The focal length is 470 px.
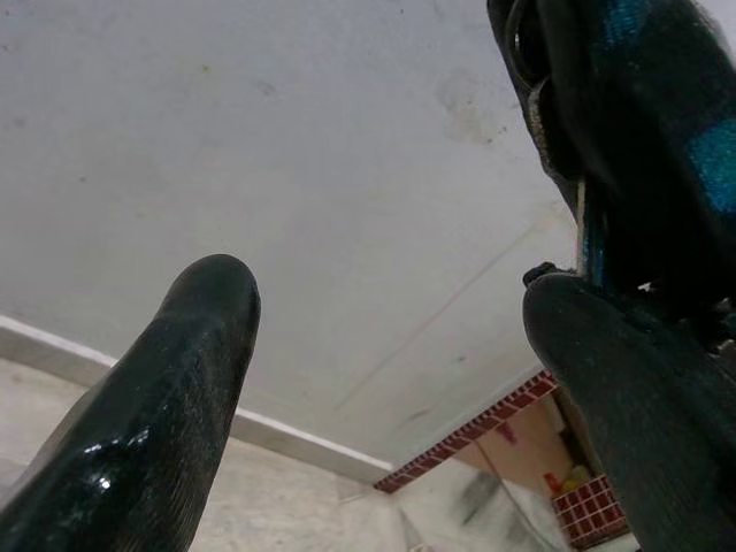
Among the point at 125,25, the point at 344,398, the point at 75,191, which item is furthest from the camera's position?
the point at 344,398

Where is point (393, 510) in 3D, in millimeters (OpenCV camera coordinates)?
(64, 588, 1157)

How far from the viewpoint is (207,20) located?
53.1 centimetres

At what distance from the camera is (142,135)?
60.1 centimetres

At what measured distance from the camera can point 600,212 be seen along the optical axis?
0.083 metres

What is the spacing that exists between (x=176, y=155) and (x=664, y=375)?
2.168 ft

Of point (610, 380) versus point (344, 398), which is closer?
point (610, 380)

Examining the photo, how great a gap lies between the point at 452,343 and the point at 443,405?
0.190m

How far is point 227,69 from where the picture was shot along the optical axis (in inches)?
22.29

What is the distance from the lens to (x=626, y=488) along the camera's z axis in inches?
2.75

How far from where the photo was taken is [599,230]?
8.3cm

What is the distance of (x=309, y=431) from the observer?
3.367 ft

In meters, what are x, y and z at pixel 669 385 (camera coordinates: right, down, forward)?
(0.042, 0.015, 0.064)

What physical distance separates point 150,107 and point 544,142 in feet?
2.014

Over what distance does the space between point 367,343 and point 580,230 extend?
0.816 meters

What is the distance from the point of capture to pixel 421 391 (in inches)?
39.06

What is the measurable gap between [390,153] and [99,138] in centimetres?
38.8

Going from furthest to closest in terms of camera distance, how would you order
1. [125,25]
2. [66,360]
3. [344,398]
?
1. [344,398]
2. [66,360]
3. [125,25]

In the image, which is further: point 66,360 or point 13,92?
point 66,360

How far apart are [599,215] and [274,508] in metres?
1.023

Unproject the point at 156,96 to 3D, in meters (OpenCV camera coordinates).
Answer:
(-0.266, -0.229, 0.574)

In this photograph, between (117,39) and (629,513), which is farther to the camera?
(117,39)

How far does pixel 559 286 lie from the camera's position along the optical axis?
94 millimetres
